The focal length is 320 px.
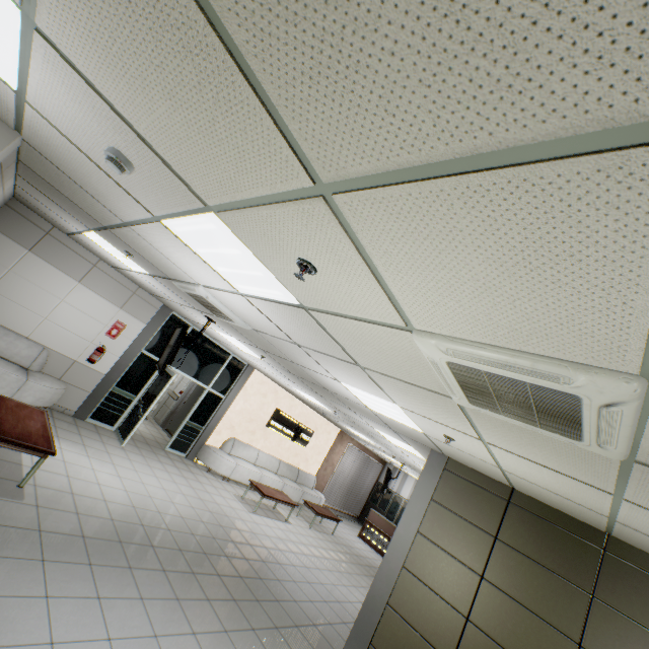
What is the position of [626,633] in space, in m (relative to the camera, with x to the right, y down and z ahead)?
(3.09, 3.17, 3.33)

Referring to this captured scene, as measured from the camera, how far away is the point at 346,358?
3287mm

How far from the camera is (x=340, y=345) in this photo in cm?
304

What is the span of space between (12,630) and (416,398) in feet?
12.6

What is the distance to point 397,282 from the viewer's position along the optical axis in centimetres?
155

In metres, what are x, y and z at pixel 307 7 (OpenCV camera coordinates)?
(-0.04, -0.73, 0.75)

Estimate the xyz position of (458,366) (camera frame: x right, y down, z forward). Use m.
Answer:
(0.77, 0.24, 1.86)

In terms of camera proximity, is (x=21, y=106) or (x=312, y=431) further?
(x=312, y=431)

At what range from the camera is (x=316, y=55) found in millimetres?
830

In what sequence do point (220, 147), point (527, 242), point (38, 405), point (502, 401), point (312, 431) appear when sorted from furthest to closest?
point (312, 431) → point (38, 405) → point (502, 401) → point (220, 147) → point (527, 242)

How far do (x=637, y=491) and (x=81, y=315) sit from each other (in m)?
9.32

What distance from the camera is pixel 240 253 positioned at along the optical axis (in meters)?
2.32

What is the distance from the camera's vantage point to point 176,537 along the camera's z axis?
5293 mm

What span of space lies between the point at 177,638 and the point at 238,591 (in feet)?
5.29

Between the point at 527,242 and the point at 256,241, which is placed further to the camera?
the point at 256,241

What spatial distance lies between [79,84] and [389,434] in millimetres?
6662

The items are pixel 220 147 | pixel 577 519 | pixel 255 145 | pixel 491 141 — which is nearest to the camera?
pixel 491 141

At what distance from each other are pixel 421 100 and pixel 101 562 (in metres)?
5.38

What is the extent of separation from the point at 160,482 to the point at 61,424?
2381 mm

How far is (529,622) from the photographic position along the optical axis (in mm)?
3717

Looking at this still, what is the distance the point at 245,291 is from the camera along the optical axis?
314 cm

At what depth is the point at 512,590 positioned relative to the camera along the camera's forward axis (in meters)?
3.93
